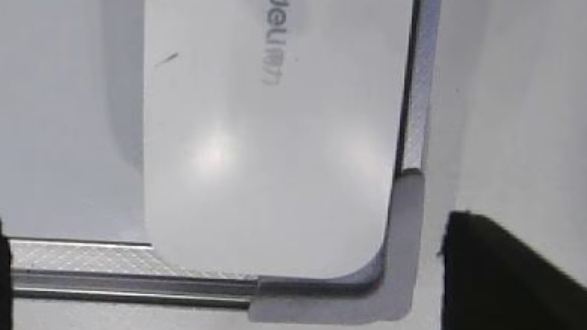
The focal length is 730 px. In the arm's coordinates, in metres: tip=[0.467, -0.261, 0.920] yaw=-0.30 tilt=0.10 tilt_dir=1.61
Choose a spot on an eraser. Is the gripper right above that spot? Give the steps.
Eraser: pixel (271, 30)
Spot straight below the gripper: (226, 108)
Offset right in the image ~ 0.012 m
Offset up in the image ~ 0.022 m
Image right, in the arm's axes = (cos(yaw), sin(yaw)) = (cos(-0.30), sin(-0.30)) = (0.955, -0.296)
Image up, in the arm's axes = (-sin(yaw), cos(yaw)) = (0.296, 0.955)
Move = offset right * image right + offset up * image up = 0.012 * (0.955, -0.296) + 0.022 * (0.296, 0.955) = (0.018, 0.017) m
Target = tip + move = (0.467, -0.261) + (0.018, 0.017) = (0.485, -0.244) m
Length of the move = sqrt(0.018**2 + 0.017**2) = 0.025 m
Lined up (within 0.02 m)? 0.025 >= 0.02, so no
